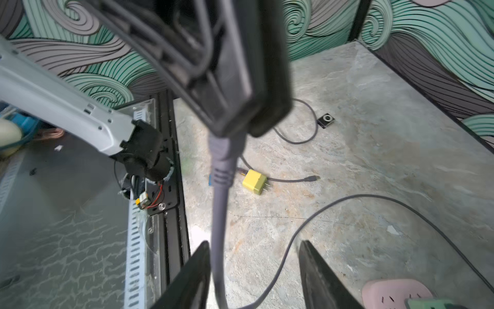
- If the wrist camera were aimed at the pink rounded power strip, which way should it pan to aim at the plug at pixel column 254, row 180, right or left?
- Left.
- Scanning the image from left to right, would you reach the pink rounded power strip after or before the gripper?
- After.
